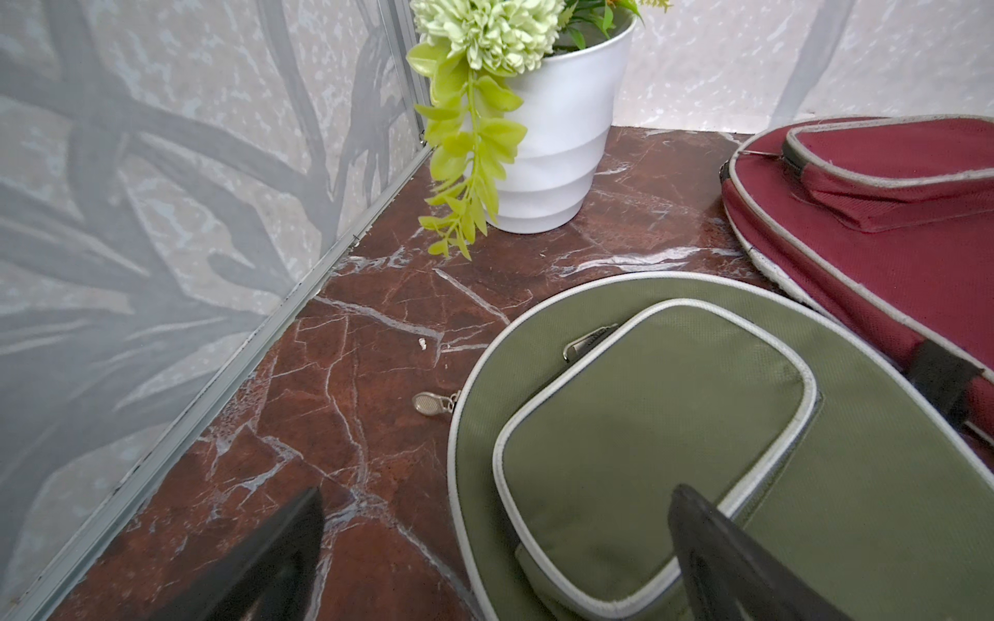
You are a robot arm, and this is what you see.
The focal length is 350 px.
Question: Right or left: which way to slide the gripper toward the bag seen at (x=660, y=380)?
1) left 2) right
Answer: 2)

Question: Looking at this photo, what's the depth of the bag seen at (x=660, y=380)?
1) 17.0cm 2) 34.1cm 3) 4.2cm 4) 8.5cm
Answer: 1)

